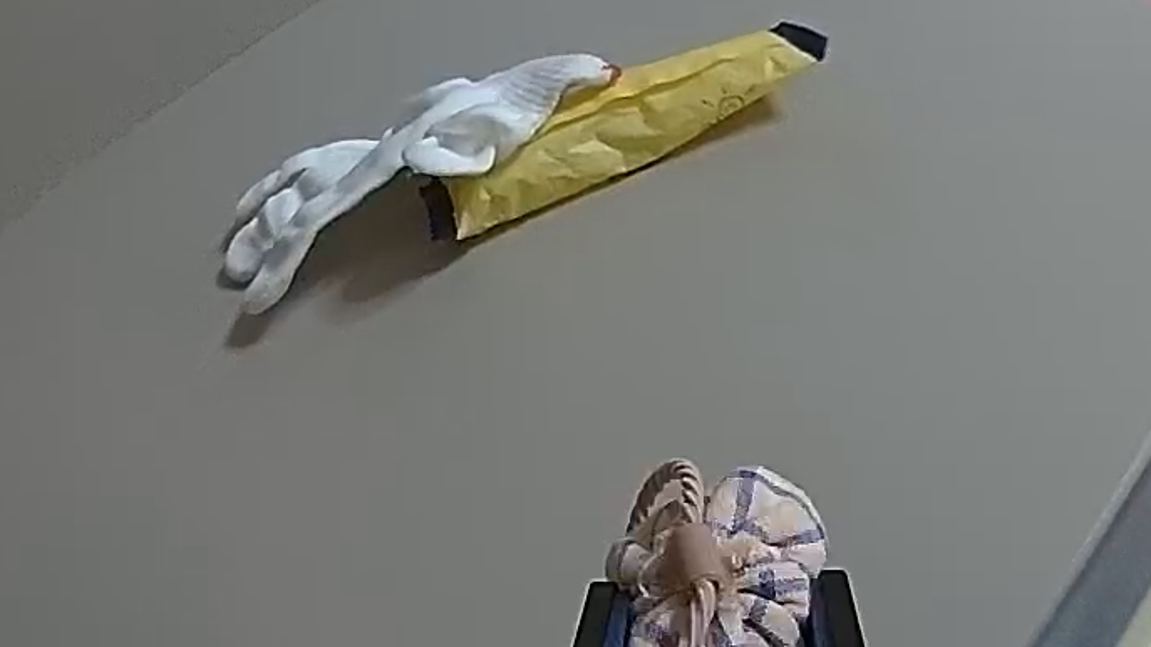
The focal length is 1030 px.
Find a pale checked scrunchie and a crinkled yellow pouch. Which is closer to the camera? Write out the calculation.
Pale checked scrunchie: at (721, 564), depth ≈ 11.5 cm
Crinkled yellow pouch: at (637, 118), depth ≈ 34.8 cm
Compare the depths: 11.5 < 34.8
Closer: pale checked scrunchie
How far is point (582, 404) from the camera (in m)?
0.283
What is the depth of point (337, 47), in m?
0.488
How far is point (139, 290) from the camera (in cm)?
37.1
